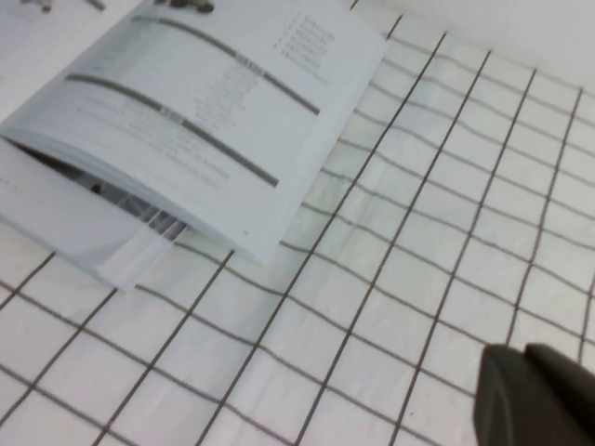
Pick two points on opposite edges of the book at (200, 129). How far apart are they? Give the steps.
Real span ≈ 20.9 cm
Edges: (73, 58), (308, 190)
Span in pixels = √((308 − 73)² + (190 − 58)²) = 270 px
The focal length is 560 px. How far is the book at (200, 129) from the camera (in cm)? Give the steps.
Distance = focal length × real span / span in pixels = 560 × 20.9 / 270 = 43.3 cm
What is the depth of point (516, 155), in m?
0.504
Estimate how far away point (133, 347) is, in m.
0.341
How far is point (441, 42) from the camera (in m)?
0.577
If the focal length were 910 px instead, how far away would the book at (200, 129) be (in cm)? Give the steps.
Distance = focal length × real span / span in pixels = 910 × 20.9 / 270 = 70.4 cm
